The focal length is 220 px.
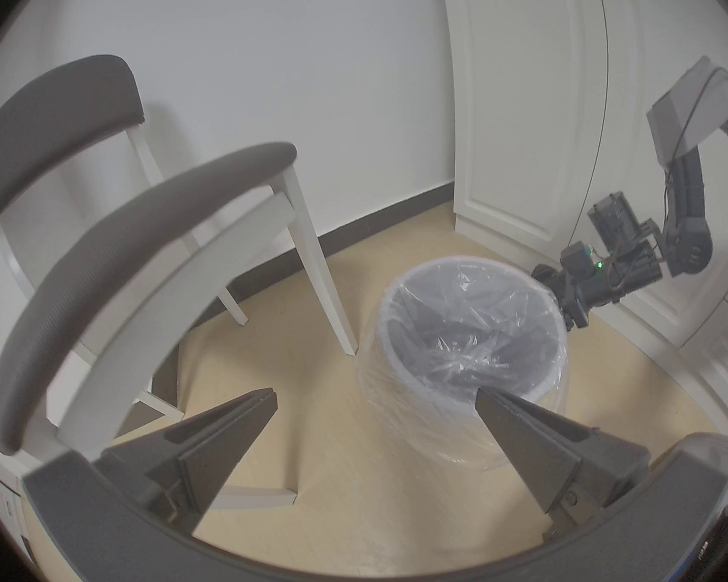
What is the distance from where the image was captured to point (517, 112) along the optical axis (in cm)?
34.4

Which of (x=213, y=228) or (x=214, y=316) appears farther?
(x=214, y=316)

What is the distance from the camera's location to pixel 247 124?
17.50 inches

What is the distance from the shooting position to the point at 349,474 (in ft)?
1.080

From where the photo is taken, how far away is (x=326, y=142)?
575 mm

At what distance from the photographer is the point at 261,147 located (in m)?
0.200

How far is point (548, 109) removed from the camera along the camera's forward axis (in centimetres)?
28.3

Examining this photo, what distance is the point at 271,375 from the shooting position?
1.635 ft

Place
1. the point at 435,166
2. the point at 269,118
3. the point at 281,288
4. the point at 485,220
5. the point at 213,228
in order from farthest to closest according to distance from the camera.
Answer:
the point at 435,166, the point at 281,288, the point at 485,220, the point at 213,228, the point at 269,118

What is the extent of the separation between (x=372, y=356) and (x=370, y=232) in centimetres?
66.0

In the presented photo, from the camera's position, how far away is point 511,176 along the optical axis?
0.462m

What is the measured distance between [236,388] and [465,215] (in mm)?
853

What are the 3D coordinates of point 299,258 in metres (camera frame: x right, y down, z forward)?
(-0.225, -0.113, 0.746)

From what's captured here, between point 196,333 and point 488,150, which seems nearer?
point 488,150

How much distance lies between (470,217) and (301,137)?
0.585 m

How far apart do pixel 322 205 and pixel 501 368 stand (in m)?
0.663

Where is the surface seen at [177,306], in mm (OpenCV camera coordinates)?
(-142, 13, 139)

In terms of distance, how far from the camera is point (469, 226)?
0.705 meters

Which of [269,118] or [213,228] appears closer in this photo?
[269,118]

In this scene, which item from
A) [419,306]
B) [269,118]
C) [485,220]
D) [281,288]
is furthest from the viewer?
[281,288]

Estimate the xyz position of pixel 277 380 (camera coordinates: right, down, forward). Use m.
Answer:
(-0.206, 0.212, 0.486)

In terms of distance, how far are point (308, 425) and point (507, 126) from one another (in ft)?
2.675

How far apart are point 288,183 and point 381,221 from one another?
25.32 inches
